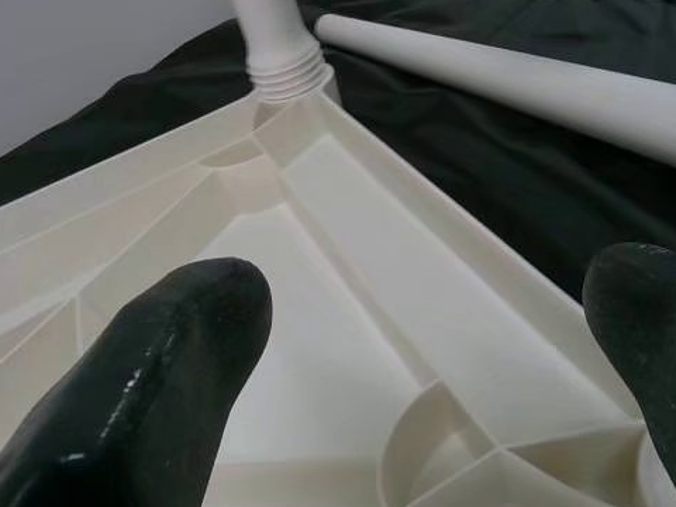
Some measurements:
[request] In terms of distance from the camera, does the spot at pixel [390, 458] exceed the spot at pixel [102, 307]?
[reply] no
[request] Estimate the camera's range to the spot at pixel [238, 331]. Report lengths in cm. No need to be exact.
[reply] 9 cm
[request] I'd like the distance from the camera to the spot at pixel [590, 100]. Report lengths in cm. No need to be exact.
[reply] 29 cm
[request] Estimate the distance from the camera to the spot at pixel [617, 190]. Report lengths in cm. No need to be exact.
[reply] 27 cm
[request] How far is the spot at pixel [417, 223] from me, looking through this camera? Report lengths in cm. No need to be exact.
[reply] 27 cm
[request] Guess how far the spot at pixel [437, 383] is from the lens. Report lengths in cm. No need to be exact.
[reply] 19 cm
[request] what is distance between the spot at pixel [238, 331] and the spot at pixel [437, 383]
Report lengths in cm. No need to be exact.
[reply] 11 cm
